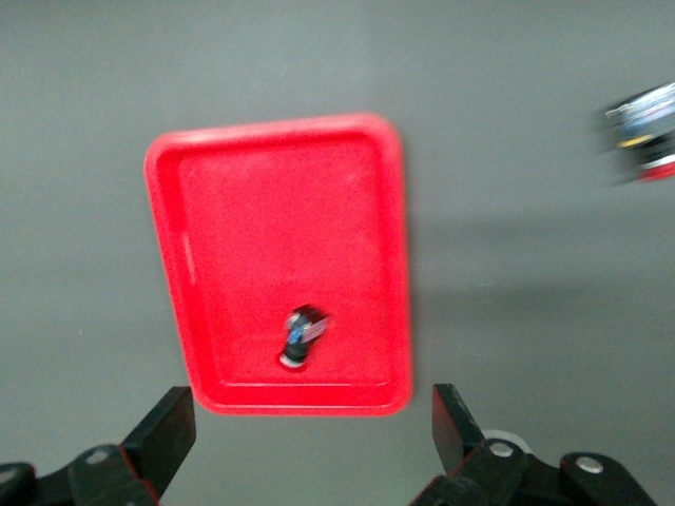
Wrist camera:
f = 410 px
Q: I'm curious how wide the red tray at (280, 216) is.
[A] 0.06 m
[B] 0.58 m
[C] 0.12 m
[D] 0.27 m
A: D
